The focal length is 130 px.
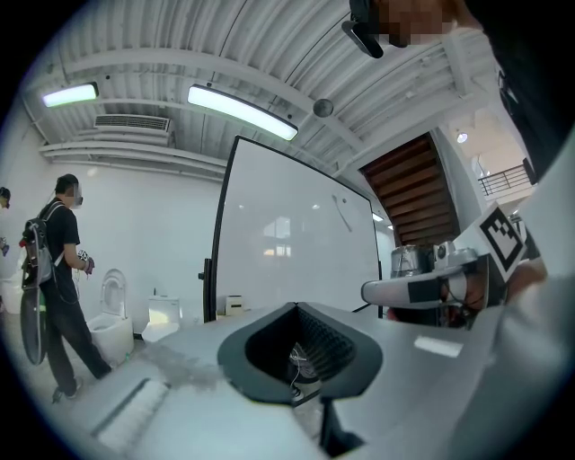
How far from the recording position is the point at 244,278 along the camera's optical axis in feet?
1.392

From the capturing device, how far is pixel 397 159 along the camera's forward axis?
158.7cm

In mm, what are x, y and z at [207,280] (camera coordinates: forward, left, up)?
(348, 245, -143)

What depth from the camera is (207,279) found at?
13.75 inches

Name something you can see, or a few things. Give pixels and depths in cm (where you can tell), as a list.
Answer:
- white toilet (113, 314)
- whiteboard (296, 234): 57.8 cm

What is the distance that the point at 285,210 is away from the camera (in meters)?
0.569

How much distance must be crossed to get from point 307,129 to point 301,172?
1255mm

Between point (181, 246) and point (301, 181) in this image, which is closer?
point (301, 181)

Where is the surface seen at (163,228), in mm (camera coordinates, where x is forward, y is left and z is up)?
(1434, 1704, 47)

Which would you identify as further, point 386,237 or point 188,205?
point 386,237

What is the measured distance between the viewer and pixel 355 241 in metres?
0.809

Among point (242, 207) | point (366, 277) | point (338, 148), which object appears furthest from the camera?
point (338, 148)

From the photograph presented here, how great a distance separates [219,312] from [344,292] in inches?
23.83

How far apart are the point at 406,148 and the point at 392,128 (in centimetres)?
41.6

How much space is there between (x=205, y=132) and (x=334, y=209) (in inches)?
74.85

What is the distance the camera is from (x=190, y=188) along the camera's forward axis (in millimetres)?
1715

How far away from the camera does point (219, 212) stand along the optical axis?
419 millimetres

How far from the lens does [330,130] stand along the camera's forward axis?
145.1 centimetres
